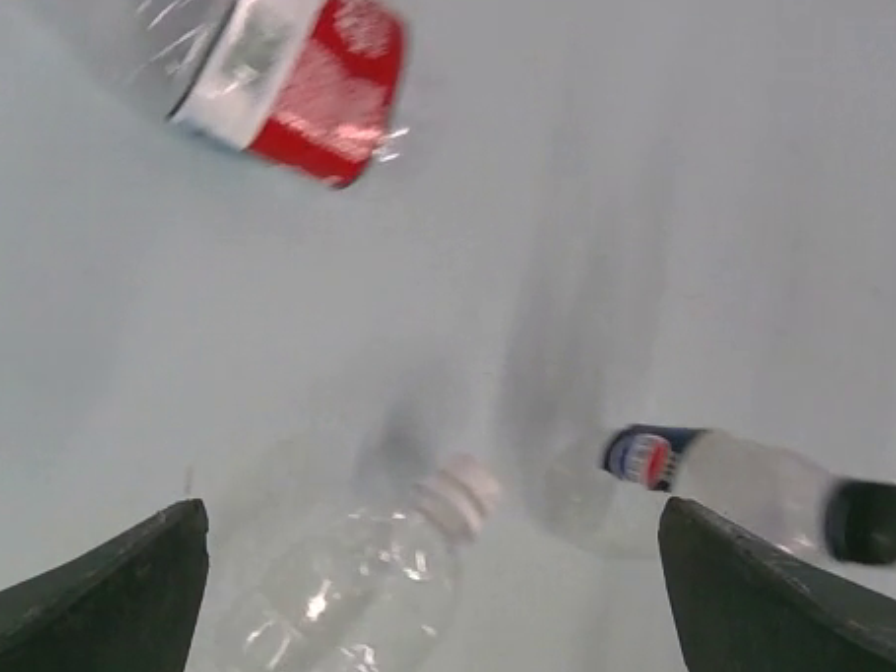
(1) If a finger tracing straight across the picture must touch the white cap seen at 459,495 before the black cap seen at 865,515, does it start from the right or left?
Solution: left
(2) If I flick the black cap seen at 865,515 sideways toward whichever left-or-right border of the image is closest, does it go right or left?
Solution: right
